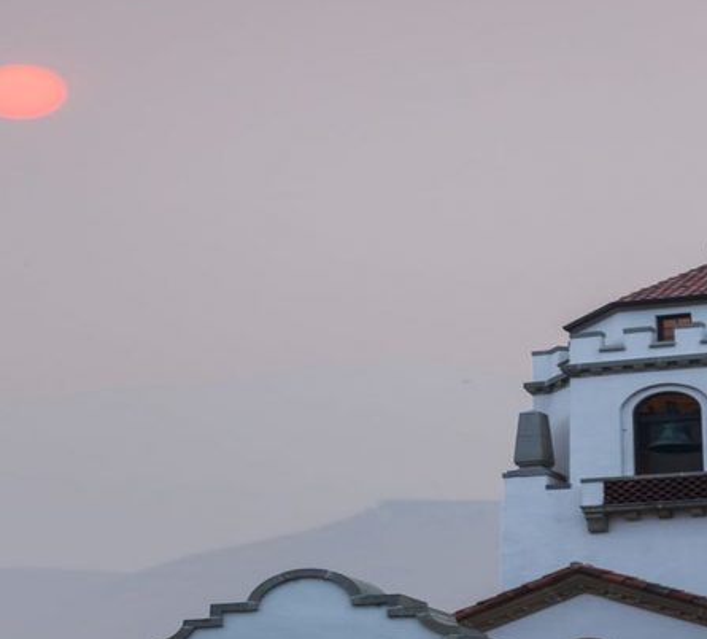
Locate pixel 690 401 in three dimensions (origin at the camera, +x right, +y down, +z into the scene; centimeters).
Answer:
(720, 175, 3810)

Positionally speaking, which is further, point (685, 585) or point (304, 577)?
point (685, 585)

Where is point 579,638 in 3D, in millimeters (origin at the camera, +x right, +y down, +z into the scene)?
(4375, 6176, 34715)

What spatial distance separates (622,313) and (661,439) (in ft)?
11.2

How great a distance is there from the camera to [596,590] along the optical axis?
34685mm

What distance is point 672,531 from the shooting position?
122ft

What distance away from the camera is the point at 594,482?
37.7 m

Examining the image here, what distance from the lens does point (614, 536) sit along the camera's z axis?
3756 cm

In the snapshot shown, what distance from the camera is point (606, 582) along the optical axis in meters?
34.4

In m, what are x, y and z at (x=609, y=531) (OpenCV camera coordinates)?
(5.38, 4.47, 37.62)

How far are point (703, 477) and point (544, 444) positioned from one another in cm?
402

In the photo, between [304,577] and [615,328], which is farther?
[615,328]

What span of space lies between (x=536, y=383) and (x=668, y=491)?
4.92m

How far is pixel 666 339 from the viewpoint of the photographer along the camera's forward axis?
3893 cm

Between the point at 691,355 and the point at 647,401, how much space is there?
1377mm

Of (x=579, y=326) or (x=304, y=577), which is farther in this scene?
(x=579, y=326)

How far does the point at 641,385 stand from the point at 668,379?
0.61 meters

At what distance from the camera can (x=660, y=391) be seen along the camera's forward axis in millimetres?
38305

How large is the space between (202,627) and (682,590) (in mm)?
11665

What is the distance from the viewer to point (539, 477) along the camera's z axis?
39013mm

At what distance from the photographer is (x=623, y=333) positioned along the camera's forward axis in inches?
1545
